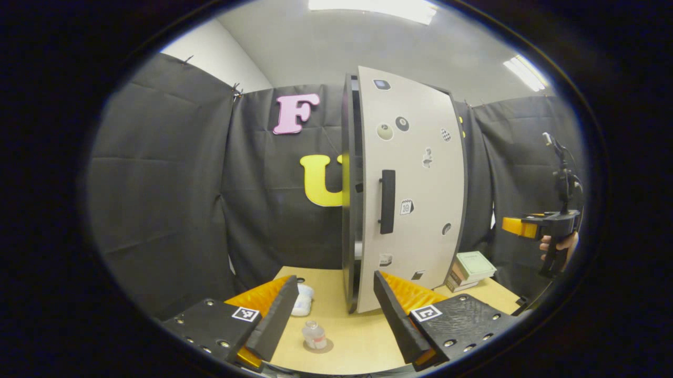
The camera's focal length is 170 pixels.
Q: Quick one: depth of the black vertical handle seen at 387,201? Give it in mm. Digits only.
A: 382
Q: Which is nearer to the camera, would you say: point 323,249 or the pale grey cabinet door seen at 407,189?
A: pale grey cabinet door seen at 407,189
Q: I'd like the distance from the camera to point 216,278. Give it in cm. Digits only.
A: 67
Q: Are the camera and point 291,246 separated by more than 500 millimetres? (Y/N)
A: Y.
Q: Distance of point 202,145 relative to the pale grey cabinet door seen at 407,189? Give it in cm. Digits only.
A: 105
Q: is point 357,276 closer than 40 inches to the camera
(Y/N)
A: Y.
